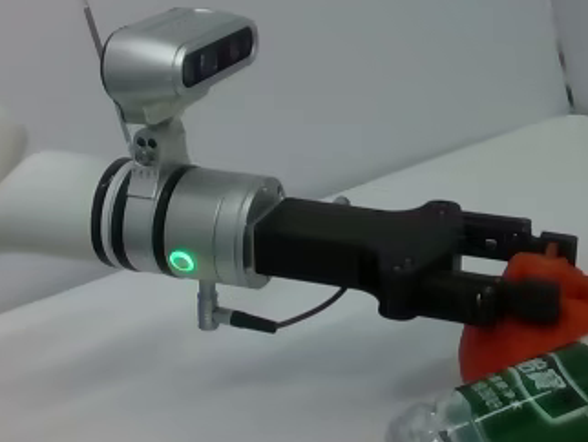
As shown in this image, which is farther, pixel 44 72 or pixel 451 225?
pixel 44 72

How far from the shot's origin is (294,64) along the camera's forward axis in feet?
3.015

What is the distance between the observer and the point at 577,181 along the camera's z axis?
81.5 cm

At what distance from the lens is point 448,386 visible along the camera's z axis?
0.556 m

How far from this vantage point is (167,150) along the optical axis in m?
0.557

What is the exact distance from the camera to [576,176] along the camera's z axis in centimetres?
83.1

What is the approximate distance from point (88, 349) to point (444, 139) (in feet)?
1.269

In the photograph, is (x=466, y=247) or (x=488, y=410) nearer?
(x=488, y=410)

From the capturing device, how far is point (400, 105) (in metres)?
0.958

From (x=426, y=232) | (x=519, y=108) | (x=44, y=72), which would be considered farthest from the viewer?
(x=519, y=108)

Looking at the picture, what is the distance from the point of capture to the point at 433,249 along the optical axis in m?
0.509

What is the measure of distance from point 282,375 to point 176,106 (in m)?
0.175

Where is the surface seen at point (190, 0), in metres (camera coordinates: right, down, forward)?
(-0.082, -0.176, 0.881)

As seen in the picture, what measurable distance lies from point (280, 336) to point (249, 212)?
0.161m

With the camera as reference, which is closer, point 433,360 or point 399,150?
point 433,360

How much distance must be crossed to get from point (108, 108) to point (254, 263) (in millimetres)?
377

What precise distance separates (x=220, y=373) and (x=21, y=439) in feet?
0.375

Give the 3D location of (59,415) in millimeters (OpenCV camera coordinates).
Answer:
(-134, 111, 659)

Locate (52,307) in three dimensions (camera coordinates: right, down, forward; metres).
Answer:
(-0.183, 0.065, 0.866)

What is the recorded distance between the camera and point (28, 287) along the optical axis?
35.07 inches

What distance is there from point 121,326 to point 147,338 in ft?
0.146

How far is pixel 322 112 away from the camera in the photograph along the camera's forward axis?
937 millimetres

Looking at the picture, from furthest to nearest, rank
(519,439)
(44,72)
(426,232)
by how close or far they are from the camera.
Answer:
(44,72)
(426,232)
(519,439)
